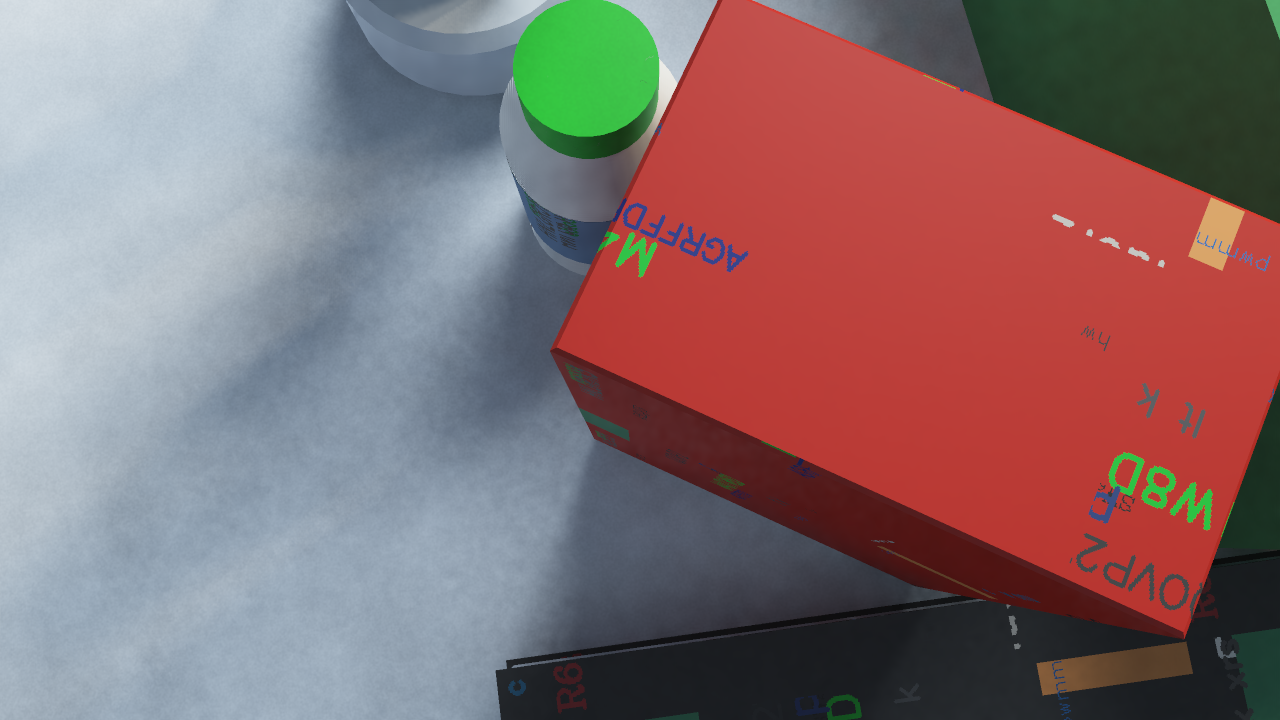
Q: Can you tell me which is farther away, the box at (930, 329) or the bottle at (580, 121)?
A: the bottle
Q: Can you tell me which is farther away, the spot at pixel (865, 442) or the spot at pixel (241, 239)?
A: the spot at pixel (241, 239)
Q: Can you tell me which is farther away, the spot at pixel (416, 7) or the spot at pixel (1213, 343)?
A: the spot at pixel (416, 7)
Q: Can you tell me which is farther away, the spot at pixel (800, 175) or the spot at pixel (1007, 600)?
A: the spot at pixel (1007, 600)
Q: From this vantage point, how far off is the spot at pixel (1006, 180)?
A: about 15.6 cm
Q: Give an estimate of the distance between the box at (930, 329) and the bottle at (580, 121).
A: about 9.3 cm
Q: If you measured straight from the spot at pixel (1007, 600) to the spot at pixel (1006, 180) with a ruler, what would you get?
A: about 9.2 cm
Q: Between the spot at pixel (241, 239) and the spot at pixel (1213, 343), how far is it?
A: about 25.3 cm
